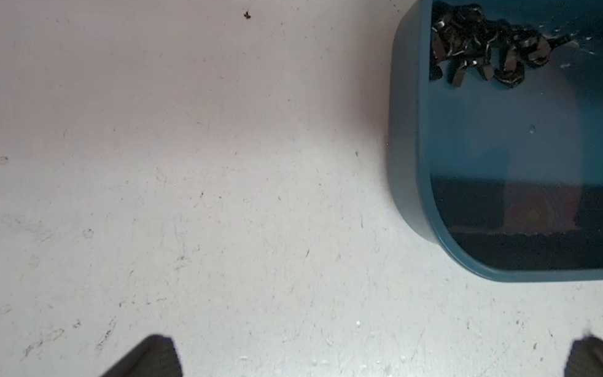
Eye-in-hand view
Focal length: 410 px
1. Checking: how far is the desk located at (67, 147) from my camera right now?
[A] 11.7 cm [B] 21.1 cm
B
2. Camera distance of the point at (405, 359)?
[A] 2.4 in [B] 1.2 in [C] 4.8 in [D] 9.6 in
D
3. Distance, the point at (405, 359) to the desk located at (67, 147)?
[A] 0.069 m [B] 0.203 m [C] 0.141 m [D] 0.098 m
B
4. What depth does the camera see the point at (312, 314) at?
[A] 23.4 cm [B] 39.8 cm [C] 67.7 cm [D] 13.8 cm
A
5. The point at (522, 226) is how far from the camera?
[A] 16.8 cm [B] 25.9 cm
B
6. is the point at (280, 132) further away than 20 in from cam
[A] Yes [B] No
B
